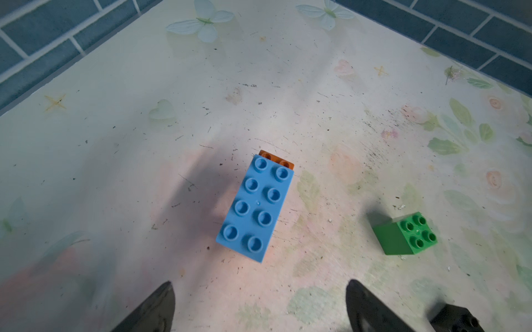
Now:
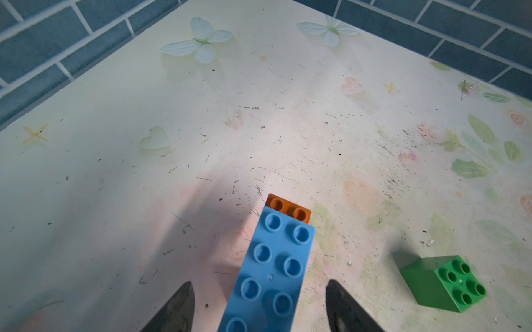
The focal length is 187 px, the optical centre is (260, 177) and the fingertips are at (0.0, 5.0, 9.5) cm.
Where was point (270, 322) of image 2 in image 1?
[255, 228]
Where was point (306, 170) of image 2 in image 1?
[297, 142]
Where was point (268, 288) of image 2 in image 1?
[255, 208]
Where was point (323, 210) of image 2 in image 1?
[310, 177]
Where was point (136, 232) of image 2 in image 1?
[148, 188]
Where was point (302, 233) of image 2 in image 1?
[284, 173]
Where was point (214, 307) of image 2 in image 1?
[214, 250]
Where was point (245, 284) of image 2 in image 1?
[239, 204]
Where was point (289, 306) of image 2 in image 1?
[270, 220]
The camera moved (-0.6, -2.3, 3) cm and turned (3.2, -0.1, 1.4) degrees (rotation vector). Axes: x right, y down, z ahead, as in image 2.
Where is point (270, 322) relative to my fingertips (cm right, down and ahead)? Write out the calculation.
In image 1: (255, 228)
Lens distortion: small
Corrected for the turn = (255, 228) rotated by (-3.2, 0.1, -1.4) degrees = (257, 240)
Parallax in y = 240 - 322 = -82 px
Pixels from centre = 240 - 177 = 63 px
Depth = (focal length × move down - pixels from centre × move ahead) / parallax = (187 × (-2.3) - 63 × 3) / (-82) = (-430.1 - 189) / (-82) = -619.1 / (-82) = 7.6 cm
Right of the camera ≈ 0.4 cm
Down from the camera ≈ 5.5 cm
Offset = (right, down, depth) - fingertips = (0.4, 5.5, 7.6) - (0.0, 5.0, 9.5) = (0.4, 0.5, -1.9) cm
Between the fingers? yes
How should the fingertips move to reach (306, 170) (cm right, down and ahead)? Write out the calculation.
In image 1: (297, 142)
Lens distortion: small, but non-square pixels can throw off triangulation
Depth ≈ 22.2 cm
Right of the camera = (x - centre x) × depth / focal length = (306 - 260) × 22.2 / 187 = 5.5 cm
Down from the camera = (y - centre y) × depth / focal length = (170 - 177) × 22.2 / 187 = -0.8 cm
Offset = (right, down, depth) - fingertips = (5.5, -0.8, 22.2) - (0.0, 5.0, 9.5) = (5.5, -5.8, 12.7) cm
Between the fingers? no
